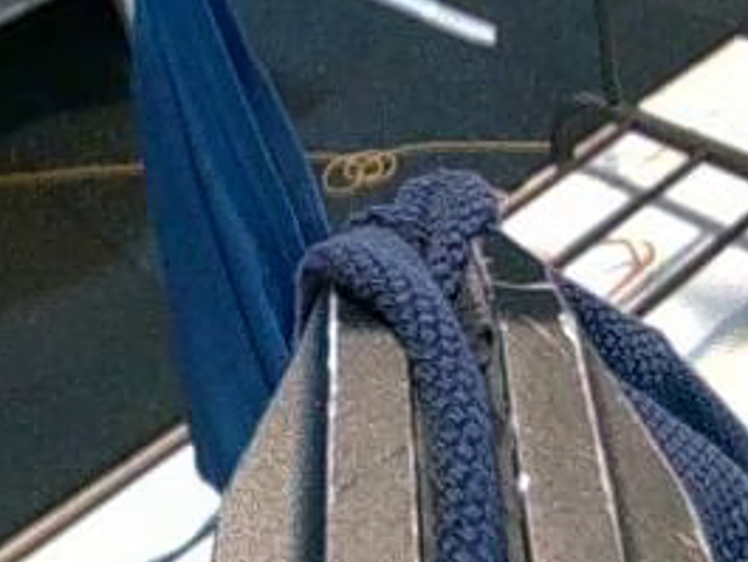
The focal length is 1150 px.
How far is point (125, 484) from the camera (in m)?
1.21
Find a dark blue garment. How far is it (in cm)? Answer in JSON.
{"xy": [230, 184], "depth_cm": 72.2}
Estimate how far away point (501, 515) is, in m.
0.07
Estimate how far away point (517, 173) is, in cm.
154.6
